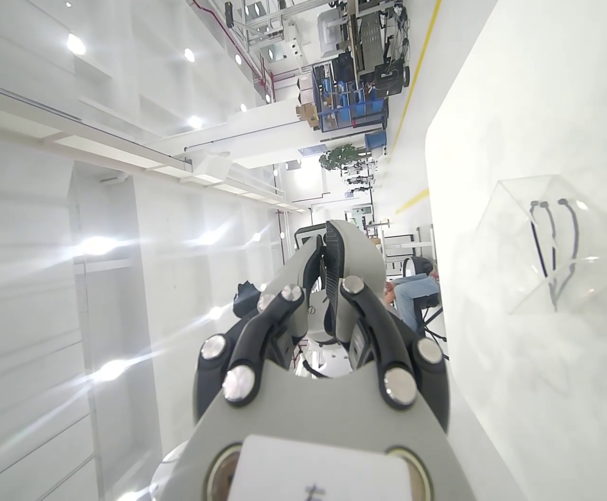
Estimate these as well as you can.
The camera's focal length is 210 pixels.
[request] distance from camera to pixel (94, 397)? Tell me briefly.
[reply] The range from the camera to pixel (94, 397) is 293.0 centimeters.
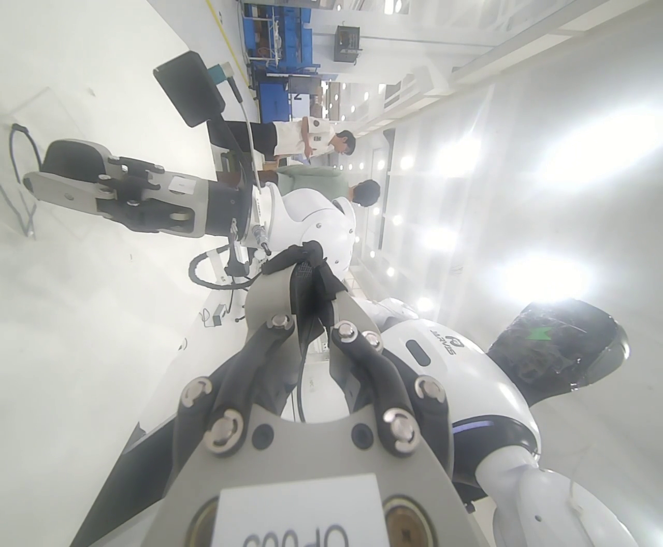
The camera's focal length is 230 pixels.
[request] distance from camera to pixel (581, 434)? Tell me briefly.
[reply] The range from the camera to pixel (581, 434) is 246.6 centimeters.
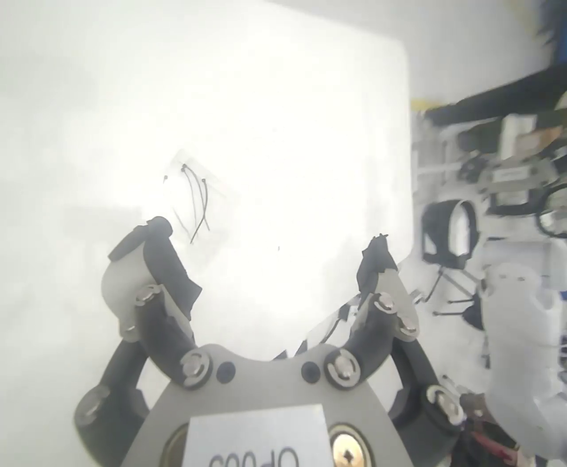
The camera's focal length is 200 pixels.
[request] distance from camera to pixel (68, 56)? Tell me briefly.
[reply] The range from the camera to pixel (68, 56) is 20.4 centimeters.
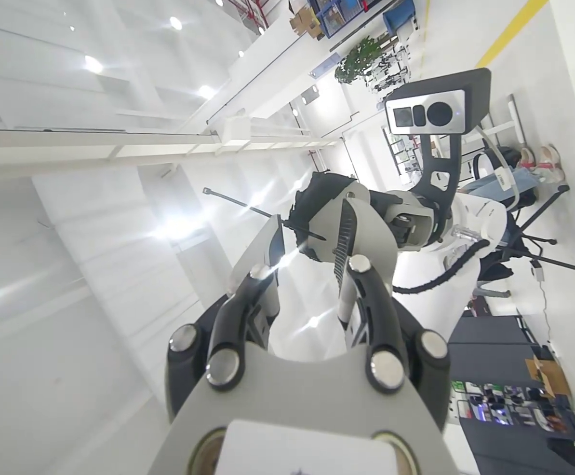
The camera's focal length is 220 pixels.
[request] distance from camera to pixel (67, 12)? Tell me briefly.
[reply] The range from the camera to pixel (67, 12) is 317.5 centimeters.
